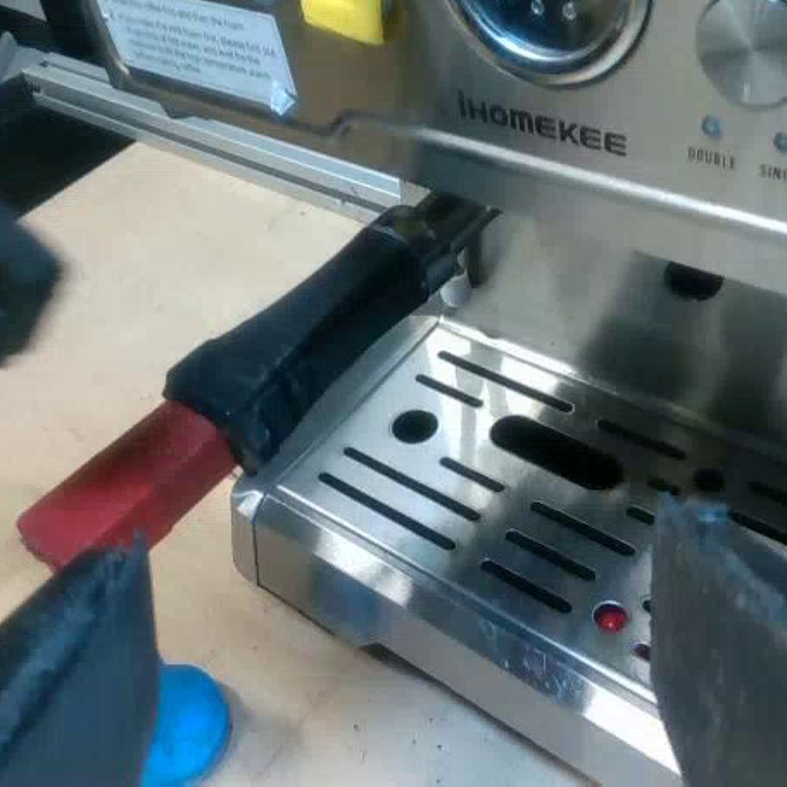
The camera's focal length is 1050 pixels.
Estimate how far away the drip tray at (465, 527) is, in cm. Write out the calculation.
Real size ~ 13.0 cm
Edge pixels: (514, 726), (641, 409)
Size in pixels = sqrt((641 - 514)**2 + (726 - 409)**2) = 341 px
Depth = focal length * real size / size in pixels = 1050 * 13.0 / 341 = 40.0 cm
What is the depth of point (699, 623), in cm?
10.5
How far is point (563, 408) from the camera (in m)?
0.425
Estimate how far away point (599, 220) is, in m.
0.216
